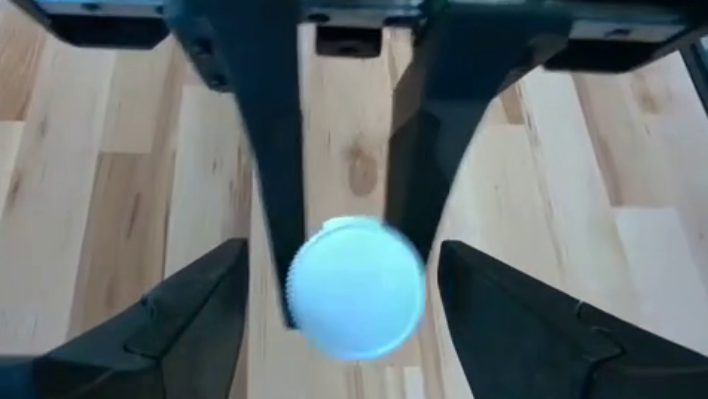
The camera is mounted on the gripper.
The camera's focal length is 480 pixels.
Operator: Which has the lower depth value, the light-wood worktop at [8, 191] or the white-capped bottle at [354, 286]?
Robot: That would be the white-capped bottle.
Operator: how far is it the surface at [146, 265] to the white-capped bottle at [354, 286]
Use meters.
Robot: About 0.180 meters apart.
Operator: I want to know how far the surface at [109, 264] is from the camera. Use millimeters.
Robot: About 243 millimeters from the camera.
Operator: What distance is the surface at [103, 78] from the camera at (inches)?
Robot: Estimated at 11.1 inches.
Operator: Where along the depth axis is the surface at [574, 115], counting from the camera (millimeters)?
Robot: It's 339 millimeters away.
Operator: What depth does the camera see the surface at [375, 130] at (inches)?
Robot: About 12.0 inches from the camera.
